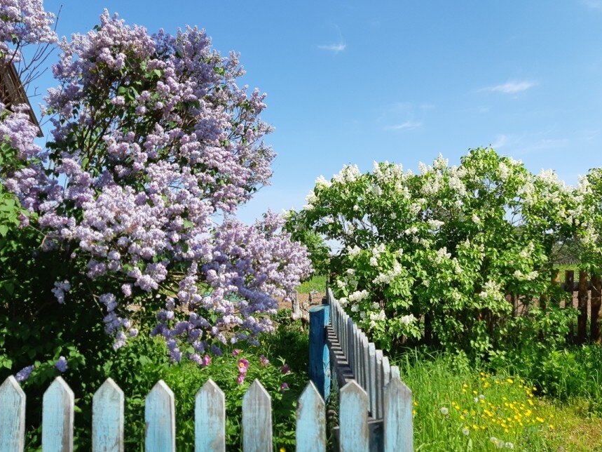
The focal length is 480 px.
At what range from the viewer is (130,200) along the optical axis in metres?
2.77

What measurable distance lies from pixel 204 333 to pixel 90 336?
1.01 metres

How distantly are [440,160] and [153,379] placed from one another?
4.99 m

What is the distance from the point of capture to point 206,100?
4.32 metres

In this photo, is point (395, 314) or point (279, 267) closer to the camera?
point (279, 267)

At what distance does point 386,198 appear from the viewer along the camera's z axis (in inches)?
263

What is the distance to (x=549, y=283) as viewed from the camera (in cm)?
689

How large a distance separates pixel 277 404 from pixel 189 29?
3.25 metres

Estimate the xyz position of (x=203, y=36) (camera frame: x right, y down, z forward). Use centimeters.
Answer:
(-81, -158, 402)

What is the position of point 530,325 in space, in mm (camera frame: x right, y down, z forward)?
(3146, 1357, 6610)

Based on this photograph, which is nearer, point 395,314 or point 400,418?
point 400,418

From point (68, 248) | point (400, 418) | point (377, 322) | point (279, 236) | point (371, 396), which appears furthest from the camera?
point (377, 322)

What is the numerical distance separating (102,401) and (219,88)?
125 inches

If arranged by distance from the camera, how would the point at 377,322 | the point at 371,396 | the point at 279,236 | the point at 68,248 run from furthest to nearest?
1. the point at 377,322
2. the point at 279,236
3. the point at 68,248
4. the point at 371,396

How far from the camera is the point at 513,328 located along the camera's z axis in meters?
6.78

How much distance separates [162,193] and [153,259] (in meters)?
0.55

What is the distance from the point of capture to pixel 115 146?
3.33m

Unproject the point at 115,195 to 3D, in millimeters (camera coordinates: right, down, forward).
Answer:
(-1091, -180, 2836)

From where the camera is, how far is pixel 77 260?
11.6 ft

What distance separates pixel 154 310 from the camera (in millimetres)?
3325

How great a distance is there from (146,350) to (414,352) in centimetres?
348

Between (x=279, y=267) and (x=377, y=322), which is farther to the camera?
(x=377, y=322)

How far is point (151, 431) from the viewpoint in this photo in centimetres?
196
